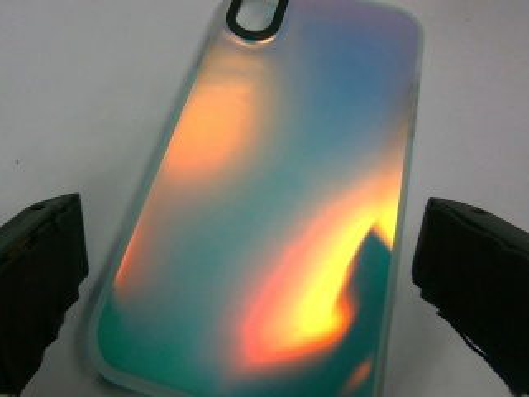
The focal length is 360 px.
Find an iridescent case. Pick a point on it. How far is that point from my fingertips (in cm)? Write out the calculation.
Where the fingertips would meet: at (247, 222), depth: about 11.4 cm
Iridescent case: at (242, 311), depth: about 10.2 cm
Ahead = object depth - fingertip depth = 10.2 - 11.4 = -1.2 cm
Right of the fingertips: about -0.2 cm
Down from the fingertips: about 2.5 cm
Total distance = sqrt(ahead^2 + right^2 + down^2) = sqrt((-1.2)^2 + (-0.2)^2 + 2.5^2) = 2.8 cm
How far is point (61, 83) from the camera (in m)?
0.13
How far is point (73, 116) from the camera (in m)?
0.12
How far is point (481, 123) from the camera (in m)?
0.13
